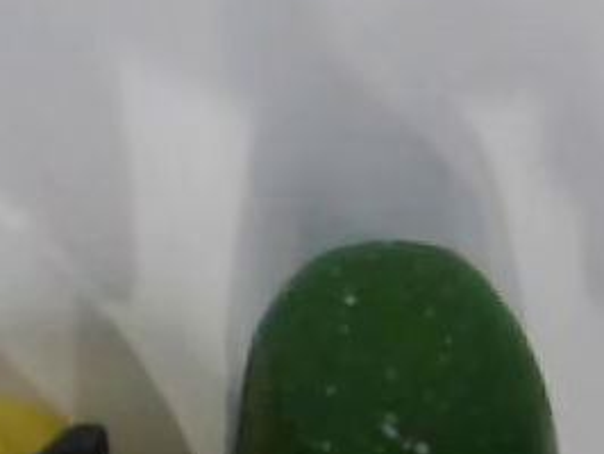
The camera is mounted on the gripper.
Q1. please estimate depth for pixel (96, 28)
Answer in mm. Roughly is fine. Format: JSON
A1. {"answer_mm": 150}

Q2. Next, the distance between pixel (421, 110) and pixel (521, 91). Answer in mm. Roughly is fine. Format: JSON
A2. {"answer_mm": 13}

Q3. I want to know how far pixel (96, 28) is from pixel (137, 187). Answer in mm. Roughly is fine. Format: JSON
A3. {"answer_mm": 21}

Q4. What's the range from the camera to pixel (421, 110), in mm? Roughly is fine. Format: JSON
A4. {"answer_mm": 145}

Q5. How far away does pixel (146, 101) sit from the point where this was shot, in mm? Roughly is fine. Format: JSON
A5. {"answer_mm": 150}

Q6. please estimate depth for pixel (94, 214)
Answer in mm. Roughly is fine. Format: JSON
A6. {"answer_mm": 154}

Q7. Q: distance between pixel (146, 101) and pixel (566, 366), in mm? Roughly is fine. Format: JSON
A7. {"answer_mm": 67}

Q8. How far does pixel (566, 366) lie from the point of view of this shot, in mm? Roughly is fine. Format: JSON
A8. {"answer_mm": 148}

